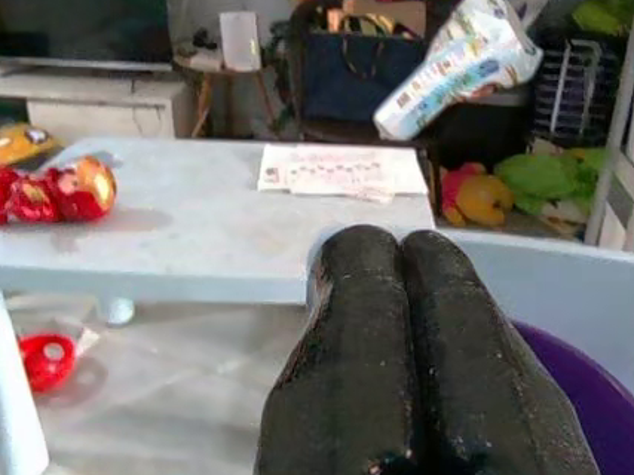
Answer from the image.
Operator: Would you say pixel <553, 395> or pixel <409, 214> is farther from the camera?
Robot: Pixel <409, 214>.
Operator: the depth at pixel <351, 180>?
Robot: 109.8 cm.
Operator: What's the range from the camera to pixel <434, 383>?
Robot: 6.2 cm.
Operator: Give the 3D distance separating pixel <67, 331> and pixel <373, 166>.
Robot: 81.6 cm.
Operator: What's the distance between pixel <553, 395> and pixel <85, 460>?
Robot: 121.1 cm.
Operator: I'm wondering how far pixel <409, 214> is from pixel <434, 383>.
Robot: 94.8 cm.
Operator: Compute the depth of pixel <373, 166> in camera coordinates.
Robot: 115.1 cm.
